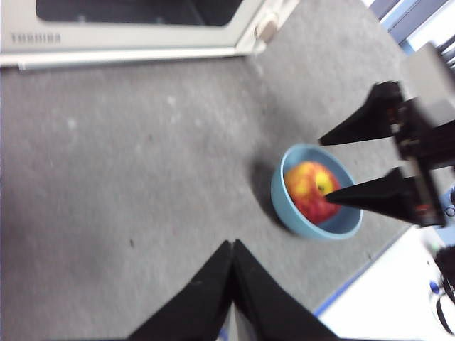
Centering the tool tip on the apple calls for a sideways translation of 88 mm to the right.
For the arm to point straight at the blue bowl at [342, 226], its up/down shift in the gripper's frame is 128 mm down.
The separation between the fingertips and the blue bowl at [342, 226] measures 297 mm.
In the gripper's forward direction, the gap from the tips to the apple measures 247 mm.
